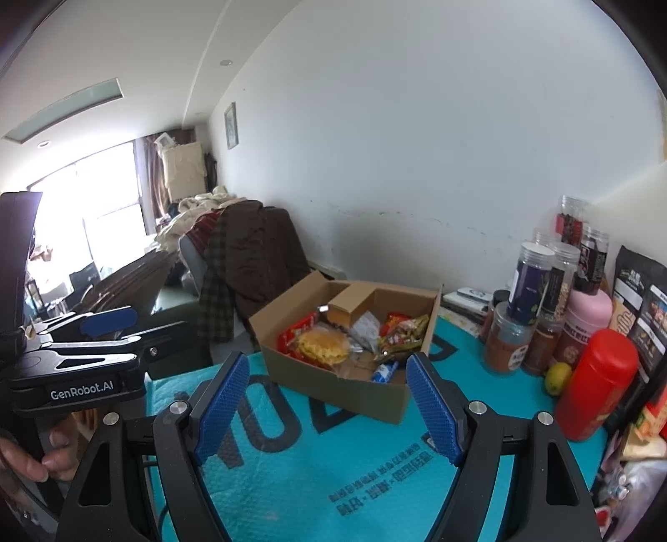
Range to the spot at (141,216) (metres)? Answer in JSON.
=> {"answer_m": 2.774}
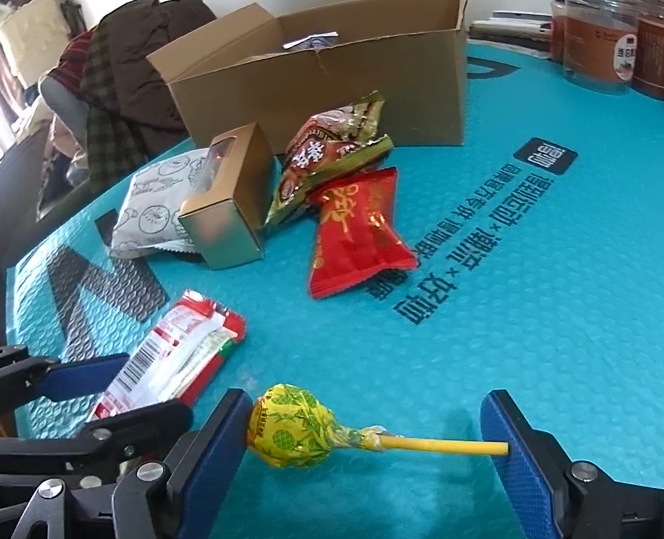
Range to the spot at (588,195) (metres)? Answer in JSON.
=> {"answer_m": 0.188}
